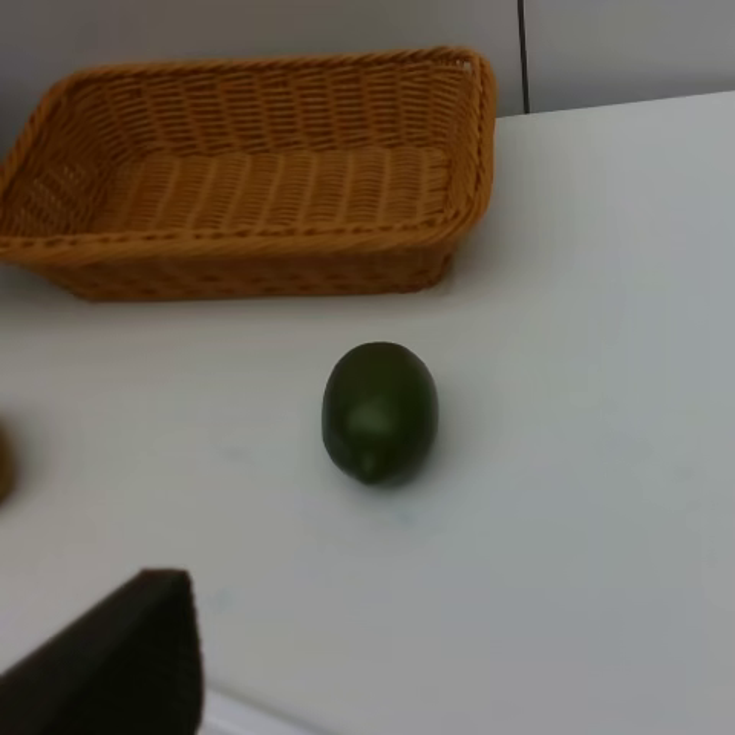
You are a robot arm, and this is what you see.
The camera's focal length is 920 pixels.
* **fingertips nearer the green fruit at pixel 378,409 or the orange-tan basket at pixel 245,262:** green fruit
